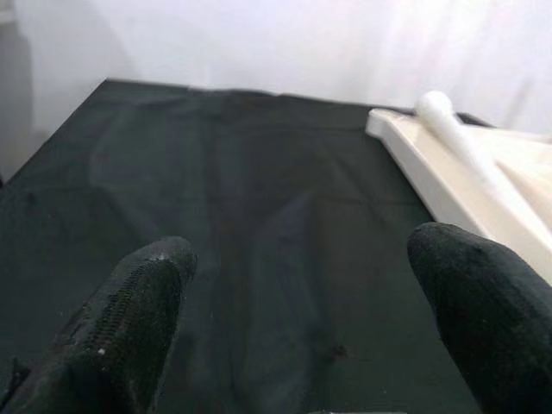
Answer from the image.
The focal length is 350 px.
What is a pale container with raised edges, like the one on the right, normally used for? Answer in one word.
Holding
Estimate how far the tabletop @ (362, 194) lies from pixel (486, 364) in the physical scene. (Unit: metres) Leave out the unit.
0.346
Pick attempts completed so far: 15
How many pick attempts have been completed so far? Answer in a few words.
15 pick attempts
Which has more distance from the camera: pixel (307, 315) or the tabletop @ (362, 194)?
tabletop @ (362, 194)
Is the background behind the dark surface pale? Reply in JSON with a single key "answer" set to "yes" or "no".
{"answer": "yes"}
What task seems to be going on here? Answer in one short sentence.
The gripper is open with nothing held, so no clear task can be seen yet.
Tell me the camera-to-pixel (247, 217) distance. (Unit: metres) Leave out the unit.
0.338
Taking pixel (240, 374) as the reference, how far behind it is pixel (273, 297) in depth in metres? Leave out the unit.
0.052
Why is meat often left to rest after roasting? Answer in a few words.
So it keeps its juices
